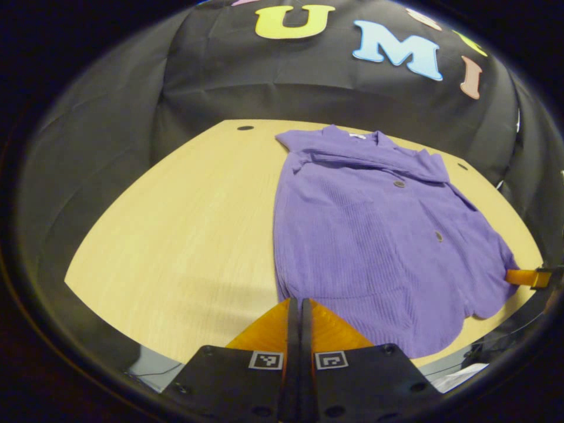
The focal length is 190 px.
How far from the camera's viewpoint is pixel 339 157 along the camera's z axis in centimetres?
37.1

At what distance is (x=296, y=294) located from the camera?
174 millimetres

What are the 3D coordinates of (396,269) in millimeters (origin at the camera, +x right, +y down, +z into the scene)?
(138, 80, 187)

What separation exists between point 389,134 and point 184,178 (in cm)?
78.4

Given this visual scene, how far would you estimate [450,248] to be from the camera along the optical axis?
0.207 m

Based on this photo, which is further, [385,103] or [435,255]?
[385,103]

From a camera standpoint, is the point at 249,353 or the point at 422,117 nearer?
the point at 249,353

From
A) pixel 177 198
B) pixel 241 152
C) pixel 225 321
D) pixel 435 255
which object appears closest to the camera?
pixel 225 321

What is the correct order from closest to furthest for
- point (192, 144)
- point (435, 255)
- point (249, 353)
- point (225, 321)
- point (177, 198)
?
point (249, 353)
point (225, 321)
point (435, 255)
point (177, 198)
point (192, 144)

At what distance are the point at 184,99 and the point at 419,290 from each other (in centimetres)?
112.0

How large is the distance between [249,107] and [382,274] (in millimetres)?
825

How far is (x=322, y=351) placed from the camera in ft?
0.230

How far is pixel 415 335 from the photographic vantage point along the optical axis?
120 mm

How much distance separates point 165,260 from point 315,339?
20.6cm

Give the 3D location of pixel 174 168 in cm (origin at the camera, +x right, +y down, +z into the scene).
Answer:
(-26.1, -11.7, 38.8)

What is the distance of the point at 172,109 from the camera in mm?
725

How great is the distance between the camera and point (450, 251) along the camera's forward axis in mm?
202

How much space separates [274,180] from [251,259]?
183mm

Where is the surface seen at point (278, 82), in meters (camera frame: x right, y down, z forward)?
(-0.028, -0.589, 0.589)

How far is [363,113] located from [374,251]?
0.684 metres

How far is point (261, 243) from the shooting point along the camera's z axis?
0.756ft

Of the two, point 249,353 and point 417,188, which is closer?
point 249,353

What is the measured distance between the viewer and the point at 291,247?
222 millimetres
